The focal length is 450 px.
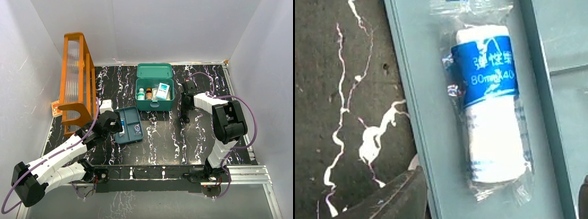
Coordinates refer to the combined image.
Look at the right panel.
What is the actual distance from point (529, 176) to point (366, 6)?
0.133m

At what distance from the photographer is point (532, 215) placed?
260 mm

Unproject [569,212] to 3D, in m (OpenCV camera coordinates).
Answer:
(0.075, 0.061, 0.252)

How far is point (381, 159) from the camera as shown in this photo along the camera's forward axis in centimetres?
25.9

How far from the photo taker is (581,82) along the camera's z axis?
0.865ft

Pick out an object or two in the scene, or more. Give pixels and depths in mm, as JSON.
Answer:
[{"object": "wrapped bandage roll", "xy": [487, 109], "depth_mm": 234}]

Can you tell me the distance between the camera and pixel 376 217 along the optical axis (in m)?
0.103

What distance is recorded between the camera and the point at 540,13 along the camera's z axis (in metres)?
0.264

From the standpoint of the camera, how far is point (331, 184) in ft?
0.844

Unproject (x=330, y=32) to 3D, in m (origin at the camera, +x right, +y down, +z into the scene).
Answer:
(-0.061, -0.043, 0.260)

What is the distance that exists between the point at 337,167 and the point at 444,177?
6.0cm

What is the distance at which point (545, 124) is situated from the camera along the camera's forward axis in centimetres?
26.0

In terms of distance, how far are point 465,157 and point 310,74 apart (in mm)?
98

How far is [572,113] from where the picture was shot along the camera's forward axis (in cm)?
26.3

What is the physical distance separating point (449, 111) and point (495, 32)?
5.3 centimetres
